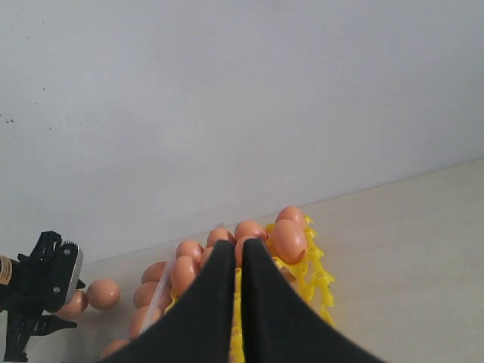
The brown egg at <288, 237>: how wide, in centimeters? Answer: ~3.8 centimeters
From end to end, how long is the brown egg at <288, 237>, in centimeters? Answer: ~5.6 centimeters
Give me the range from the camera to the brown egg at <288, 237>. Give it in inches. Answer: ~17.3 inches
